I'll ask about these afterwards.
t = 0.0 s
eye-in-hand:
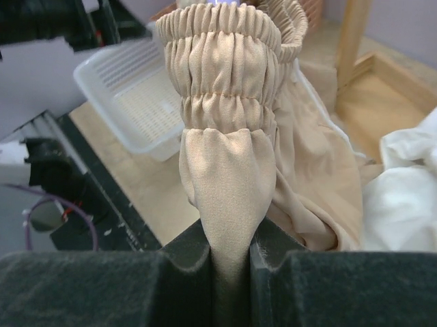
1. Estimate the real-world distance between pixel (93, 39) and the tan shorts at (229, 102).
40.9 centimetres.
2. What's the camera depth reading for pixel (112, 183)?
65.6 centimetres.
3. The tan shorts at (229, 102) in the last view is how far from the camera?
9.5 centimetres.
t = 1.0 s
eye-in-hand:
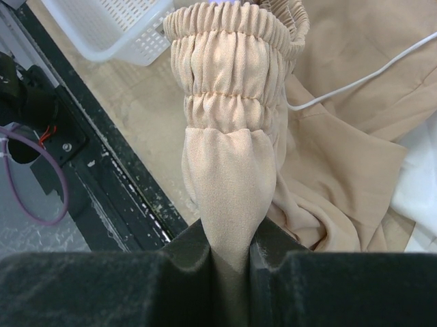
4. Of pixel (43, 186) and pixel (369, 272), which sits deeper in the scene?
Pixel (43, 186).
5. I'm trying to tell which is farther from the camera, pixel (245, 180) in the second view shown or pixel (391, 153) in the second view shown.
Pixel (391, 153) in the second view shown.
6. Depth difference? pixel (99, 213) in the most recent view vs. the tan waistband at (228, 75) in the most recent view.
37.7 centimetres.
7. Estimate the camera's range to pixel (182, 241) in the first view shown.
8.5 centimetres.
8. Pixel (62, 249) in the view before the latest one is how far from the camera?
59.0 centimetres.
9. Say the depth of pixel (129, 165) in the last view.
46.8 centimetres.
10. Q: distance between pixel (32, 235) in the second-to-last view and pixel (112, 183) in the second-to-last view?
18.5 centimetres.
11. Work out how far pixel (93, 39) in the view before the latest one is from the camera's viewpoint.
42.9 centimetres.
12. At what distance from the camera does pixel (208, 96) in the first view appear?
9.6 centimetres.
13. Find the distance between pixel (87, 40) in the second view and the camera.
40.8 centimetres.
